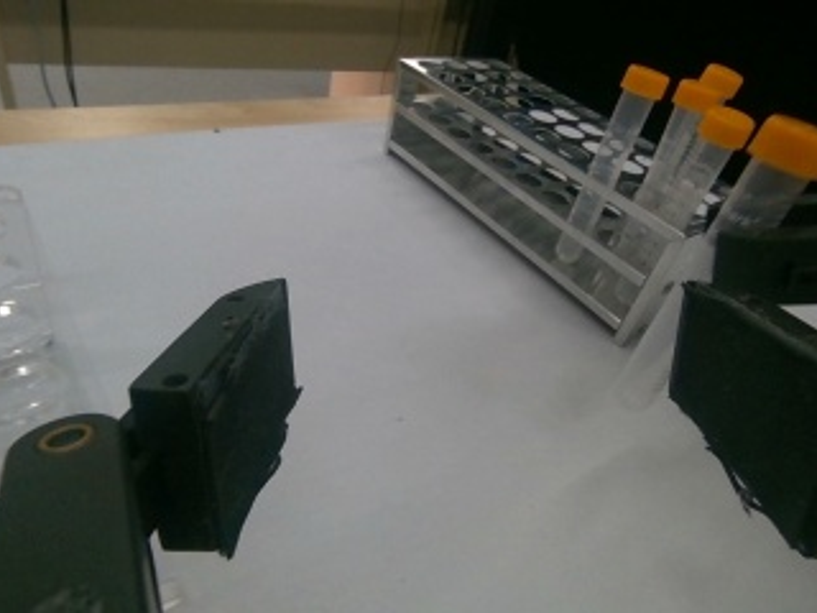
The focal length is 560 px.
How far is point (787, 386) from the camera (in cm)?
7.5
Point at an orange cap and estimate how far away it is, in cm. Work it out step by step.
Location: (792, 146)
Edges: (785, 169), (808, 123)
Span in pixels = sqrt((808 - 785)**2 + (169 - 123)**2) = 51 px
True span ~ 1.4 cm
Distance = focal length * true span / span in pixels = 560 * 1.4 / 51 = 15.4 cm
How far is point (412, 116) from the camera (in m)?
0.401
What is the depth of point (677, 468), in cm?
24.6
